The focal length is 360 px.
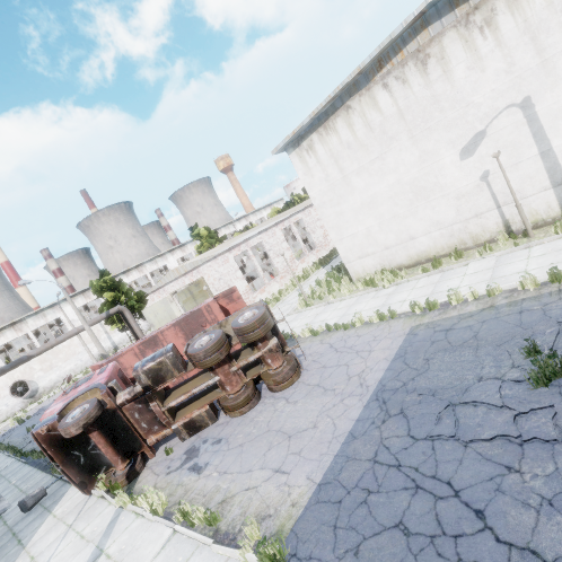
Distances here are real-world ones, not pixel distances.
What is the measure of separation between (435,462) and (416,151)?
486 inches

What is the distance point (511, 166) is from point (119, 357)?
57.6ft

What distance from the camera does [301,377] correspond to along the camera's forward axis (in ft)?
39.5

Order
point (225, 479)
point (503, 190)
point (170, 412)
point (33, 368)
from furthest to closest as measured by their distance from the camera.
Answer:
1. point (33, 368)
2. point (503, 190)
3. point (170, 412)
4. point (225, 479)

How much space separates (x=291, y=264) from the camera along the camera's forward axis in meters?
31.0

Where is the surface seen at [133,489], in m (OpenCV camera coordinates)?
(-4.37, 6.17, 10.78)

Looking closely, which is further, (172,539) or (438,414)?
(172,539)

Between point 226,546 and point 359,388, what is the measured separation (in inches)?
183

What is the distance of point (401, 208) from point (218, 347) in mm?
10332

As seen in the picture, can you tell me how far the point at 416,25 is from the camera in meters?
13.0

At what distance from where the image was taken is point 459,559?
4.64 meters

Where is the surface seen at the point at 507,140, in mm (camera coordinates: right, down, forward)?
(8110, -5051, 12930)

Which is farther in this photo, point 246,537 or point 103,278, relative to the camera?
point 103,278

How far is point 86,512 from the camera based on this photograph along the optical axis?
10918mm

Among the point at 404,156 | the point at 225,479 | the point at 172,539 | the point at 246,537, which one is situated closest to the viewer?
the point at 246,537

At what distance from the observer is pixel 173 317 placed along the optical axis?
3239 centimetres

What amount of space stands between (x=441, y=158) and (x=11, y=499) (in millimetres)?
22911

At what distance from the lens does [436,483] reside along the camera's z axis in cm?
581

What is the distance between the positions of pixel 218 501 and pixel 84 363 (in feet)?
157

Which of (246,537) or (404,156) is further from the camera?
(404,156)

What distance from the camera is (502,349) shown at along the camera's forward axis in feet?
26.3

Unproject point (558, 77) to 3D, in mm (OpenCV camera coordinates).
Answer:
(8840, -6512, 11492)

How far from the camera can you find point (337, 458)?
7.50 m
